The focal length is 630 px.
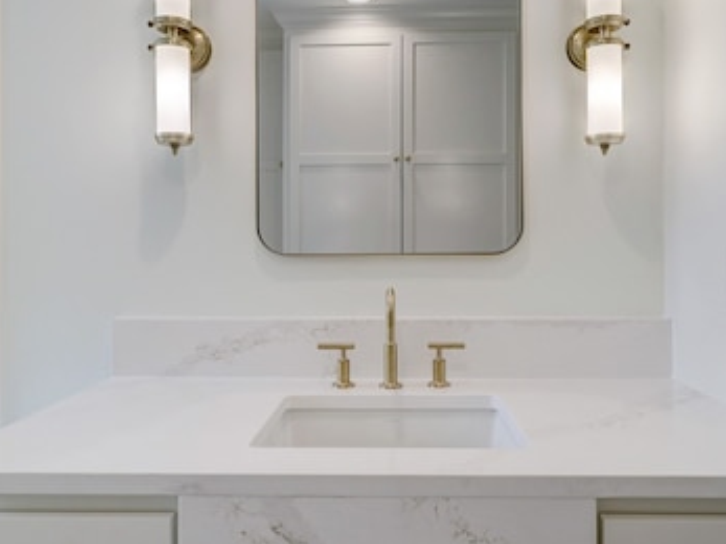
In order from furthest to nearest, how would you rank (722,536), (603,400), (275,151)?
(275,151) → (603,400) → (722,536)

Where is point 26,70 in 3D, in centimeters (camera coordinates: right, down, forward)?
(-76, -46, 143)

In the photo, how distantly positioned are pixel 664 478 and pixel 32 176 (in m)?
1.38

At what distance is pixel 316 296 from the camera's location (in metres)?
1.44

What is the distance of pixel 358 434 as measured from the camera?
4.22 feet

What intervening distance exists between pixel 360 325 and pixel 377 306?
61 mm

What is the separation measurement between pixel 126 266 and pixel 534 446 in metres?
0.98

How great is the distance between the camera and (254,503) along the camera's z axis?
845 millimetres

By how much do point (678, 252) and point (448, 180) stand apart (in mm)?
511

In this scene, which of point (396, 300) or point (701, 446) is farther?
point (396, 300)

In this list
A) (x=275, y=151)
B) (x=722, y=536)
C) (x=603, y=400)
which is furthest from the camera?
(x=275, y=151)

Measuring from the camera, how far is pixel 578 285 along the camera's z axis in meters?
1.40

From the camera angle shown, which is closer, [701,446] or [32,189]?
[701,446]

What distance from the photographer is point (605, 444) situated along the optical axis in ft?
3.06

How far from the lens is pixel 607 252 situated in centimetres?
139

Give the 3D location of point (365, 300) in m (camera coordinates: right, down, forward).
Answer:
(0.01, 0.06, 1.43)

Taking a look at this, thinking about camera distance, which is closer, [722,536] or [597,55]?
[722,536]

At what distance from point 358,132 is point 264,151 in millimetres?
216

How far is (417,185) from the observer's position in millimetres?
1392

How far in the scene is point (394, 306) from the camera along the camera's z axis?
136cm

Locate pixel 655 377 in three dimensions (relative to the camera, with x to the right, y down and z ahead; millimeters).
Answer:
(639, 228, 1363)

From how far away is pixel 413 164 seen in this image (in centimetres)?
138

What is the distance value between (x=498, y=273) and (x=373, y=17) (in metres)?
0.63
